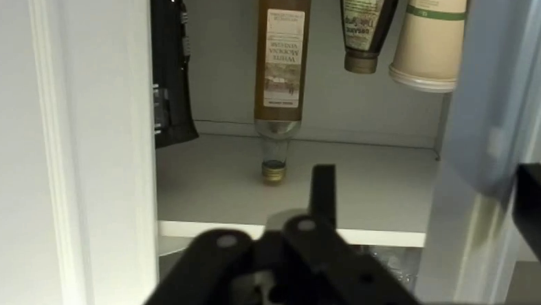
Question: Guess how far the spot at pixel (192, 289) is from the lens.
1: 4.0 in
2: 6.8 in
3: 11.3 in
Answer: 1

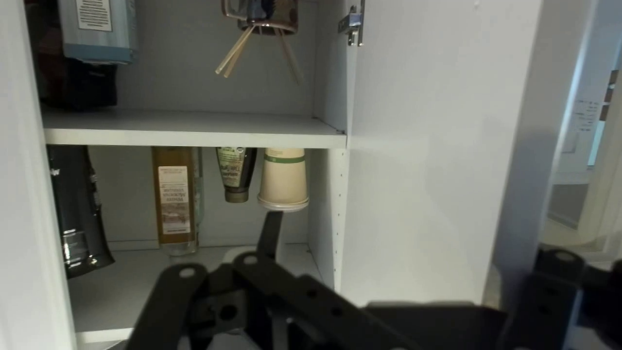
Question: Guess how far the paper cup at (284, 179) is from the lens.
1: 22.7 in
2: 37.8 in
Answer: 1

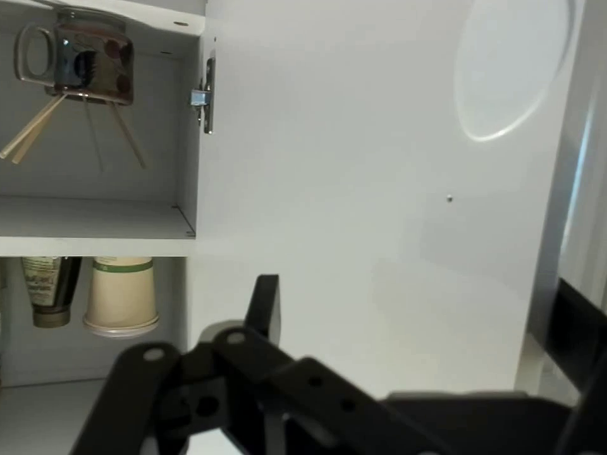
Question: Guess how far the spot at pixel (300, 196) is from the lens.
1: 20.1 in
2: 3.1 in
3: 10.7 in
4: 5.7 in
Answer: 3

